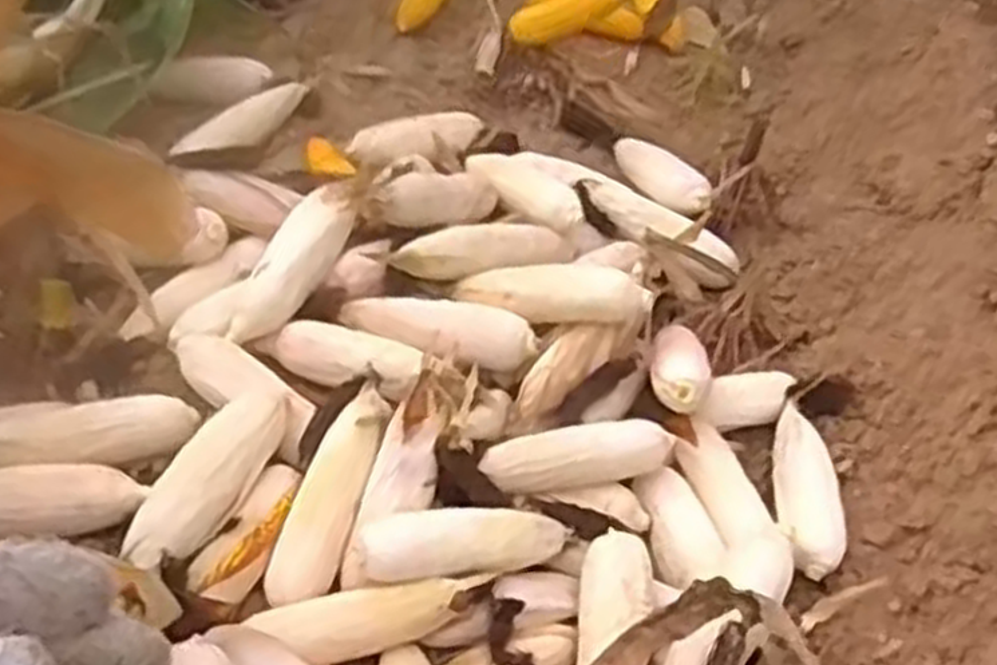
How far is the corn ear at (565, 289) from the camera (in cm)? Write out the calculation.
Endpoints: (452, 293), (652, 293)
Real size: about 20.2 cm
Size in the image = 652 - 452 = 200 px
Focal length: about 1070 px
Depth = focal length * real size / size in the image = 1070 * 20.2 / 200 = 108.1 cm
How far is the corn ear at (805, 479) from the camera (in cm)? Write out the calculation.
Endpoints: (789, 399), (820, 581)
Real size: about 17.8 cm
Size in the image = sqrt((820 - 789)^2 + (581 - 399)^2) = 185 px
Depth = focal length * real size / size in the image = 1070 * 17.8 / 185 = 103.0 cm
